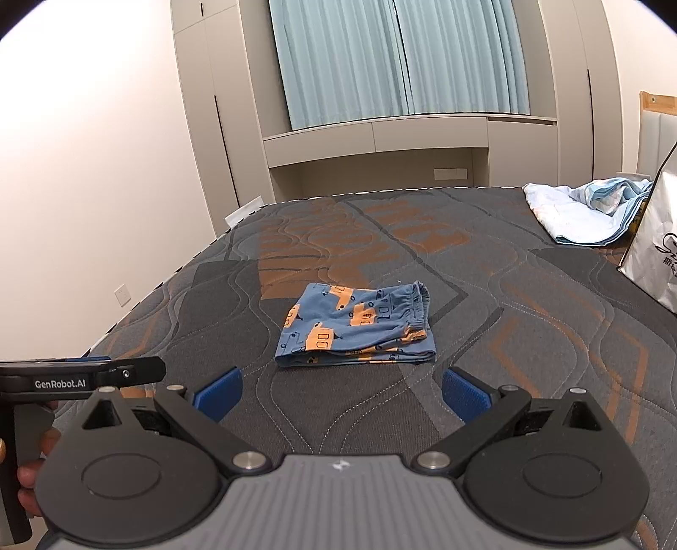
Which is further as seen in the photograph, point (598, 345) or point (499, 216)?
point (499, 216)

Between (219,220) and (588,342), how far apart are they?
219.3 cm

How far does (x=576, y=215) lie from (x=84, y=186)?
80.97 inches

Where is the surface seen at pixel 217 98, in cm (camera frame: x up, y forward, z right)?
(128.5, 160.4, -80.8)

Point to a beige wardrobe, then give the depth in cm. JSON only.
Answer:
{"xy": [381, 140], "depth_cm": 163.2}

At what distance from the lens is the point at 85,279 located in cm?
114.8

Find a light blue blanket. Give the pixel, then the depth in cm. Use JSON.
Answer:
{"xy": [584, 212], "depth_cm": 76.9}

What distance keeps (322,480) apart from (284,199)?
2129 millimetres

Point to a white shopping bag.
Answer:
[654,250]

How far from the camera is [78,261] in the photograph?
1.102 m

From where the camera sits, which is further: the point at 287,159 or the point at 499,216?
the point at 287,159

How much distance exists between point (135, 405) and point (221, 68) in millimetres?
2173

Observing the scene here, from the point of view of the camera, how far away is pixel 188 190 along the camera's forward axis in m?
1.819

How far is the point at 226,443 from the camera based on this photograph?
61mm

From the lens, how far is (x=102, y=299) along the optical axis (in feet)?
4.072

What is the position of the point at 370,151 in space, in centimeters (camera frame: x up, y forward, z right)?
(85.3, 168.0, 15.6)

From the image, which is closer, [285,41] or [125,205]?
[125,205]

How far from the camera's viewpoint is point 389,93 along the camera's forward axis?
1823mm

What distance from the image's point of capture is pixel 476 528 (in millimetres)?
37

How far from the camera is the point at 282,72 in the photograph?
5.955ft
